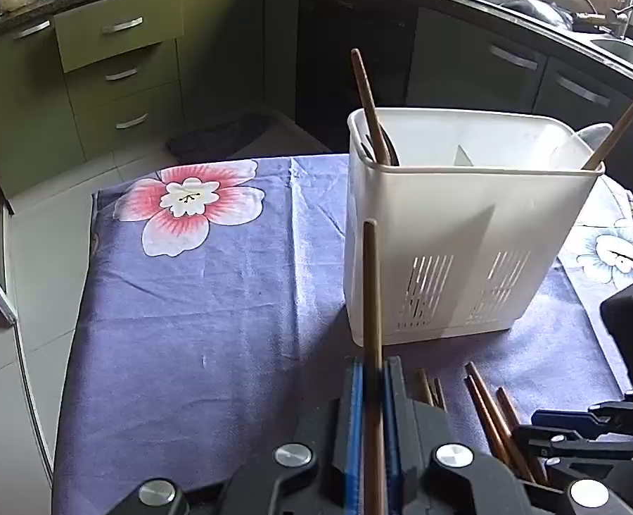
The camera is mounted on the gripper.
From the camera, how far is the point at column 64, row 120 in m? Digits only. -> 1.459
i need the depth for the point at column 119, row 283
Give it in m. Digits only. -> 0.354
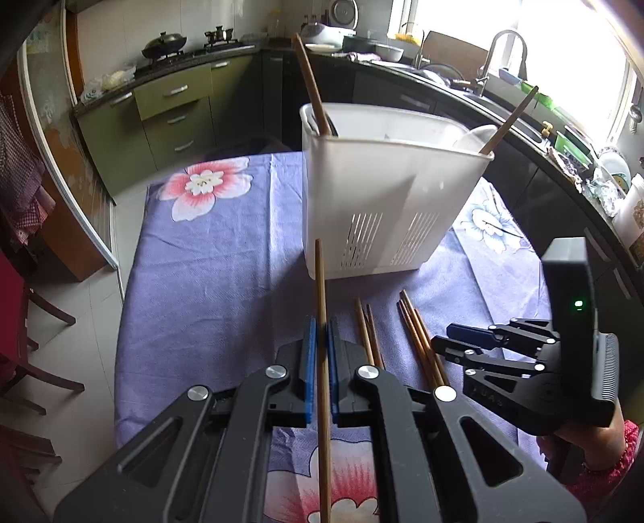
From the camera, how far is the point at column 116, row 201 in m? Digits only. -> 1.308
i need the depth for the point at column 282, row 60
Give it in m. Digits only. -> 1.100
